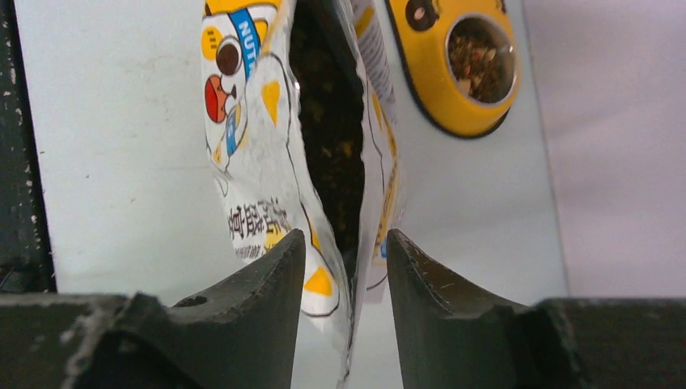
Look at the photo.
Operator: Find out if the spot at pixel (5, 179) is farther than 7 inches from the camera
Robot: Yes.
Operator: Depth of the spot at pixel (108, 173) from the viewer? Report lengths in inches. Leave out the unit.
Robot: 13.6
Operator: If you measured from the camera, how much farther would the spot at pixel (194, 104) be than the spot at pixel (250, 226)? Report lengths in inches. Leave out the unit.
Robot: 5.1
